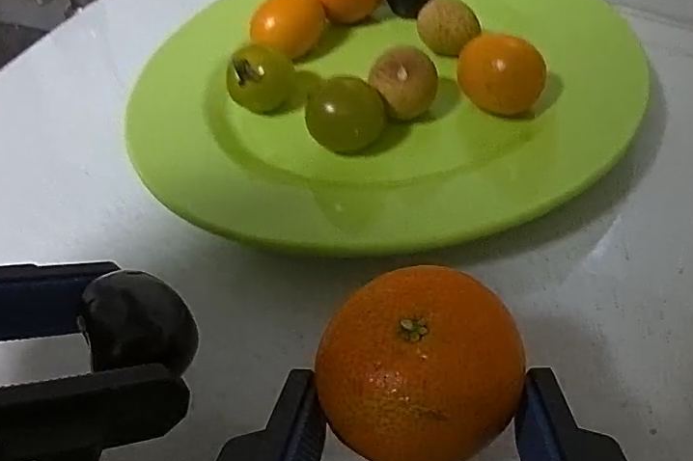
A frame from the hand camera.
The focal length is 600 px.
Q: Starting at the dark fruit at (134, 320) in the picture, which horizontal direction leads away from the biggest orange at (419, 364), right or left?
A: Left.
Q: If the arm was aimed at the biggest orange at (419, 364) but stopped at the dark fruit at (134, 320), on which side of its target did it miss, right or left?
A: Left.
